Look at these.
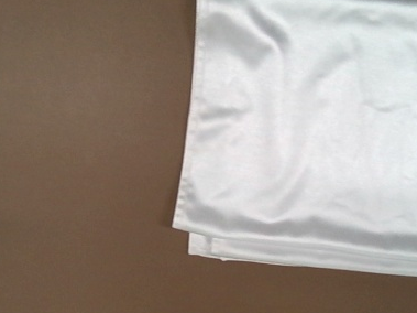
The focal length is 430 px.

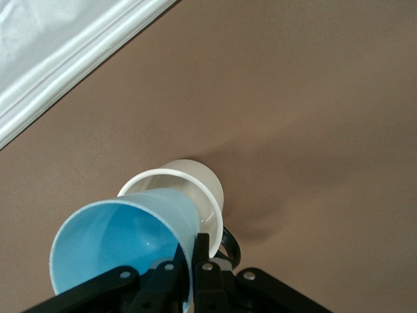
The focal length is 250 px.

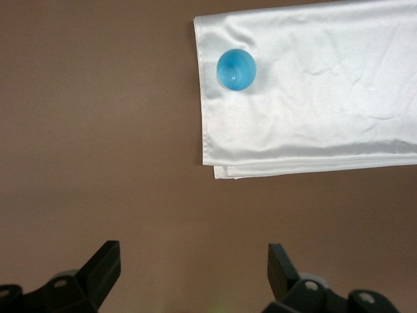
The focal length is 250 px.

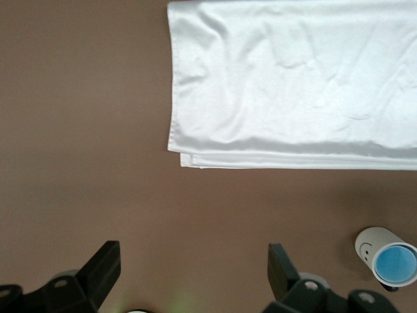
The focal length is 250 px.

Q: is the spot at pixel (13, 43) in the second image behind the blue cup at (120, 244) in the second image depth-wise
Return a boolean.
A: true
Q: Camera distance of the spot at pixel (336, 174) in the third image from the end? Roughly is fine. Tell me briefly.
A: Approximately 267 mm.
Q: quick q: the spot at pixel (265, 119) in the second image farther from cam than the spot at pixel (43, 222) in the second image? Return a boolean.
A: false
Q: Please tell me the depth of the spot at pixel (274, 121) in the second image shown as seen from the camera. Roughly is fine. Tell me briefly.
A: Depth: 267 mm.
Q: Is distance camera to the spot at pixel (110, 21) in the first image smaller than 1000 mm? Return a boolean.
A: true
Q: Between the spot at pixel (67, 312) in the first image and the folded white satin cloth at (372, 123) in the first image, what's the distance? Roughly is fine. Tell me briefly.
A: My estimate is 492 mm.
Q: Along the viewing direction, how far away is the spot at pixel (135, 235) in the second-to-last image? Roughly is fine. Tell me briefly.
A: It's roughly 627 mm from the lens.
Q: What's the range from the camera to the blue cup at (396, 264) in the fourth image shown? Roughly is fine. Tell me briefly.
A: 506 mm from the camera.
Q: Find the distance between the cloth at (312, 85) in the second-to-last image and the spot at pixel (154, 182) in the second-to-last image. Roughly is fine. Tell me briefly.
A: Best guess: 417 mm.
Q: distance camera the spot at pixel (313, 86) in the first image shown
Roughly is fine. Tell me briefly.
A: Its depth is about 561 mm.
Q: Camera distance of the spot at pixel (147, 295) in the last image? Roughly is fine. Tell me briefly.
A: 651 mm from the camera.
